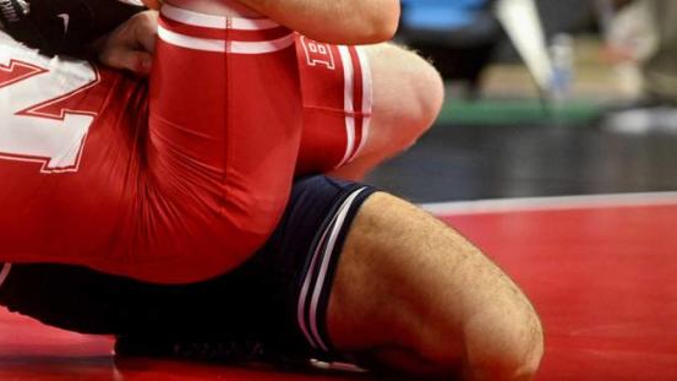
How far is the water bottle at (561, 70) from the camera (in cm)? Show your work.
Edge pixels: (560, 33), (565, 98)
Physical size ~ 27.6 cm
Apparent size = sqrt((565 - 560)**2 + (98 - 33)**2) = 65 px
Focal length ~ 3740 px
Distance from the camera = focal length * physical size / apparent size = 3740 * 27.6 / 65 = 1588.1 cm
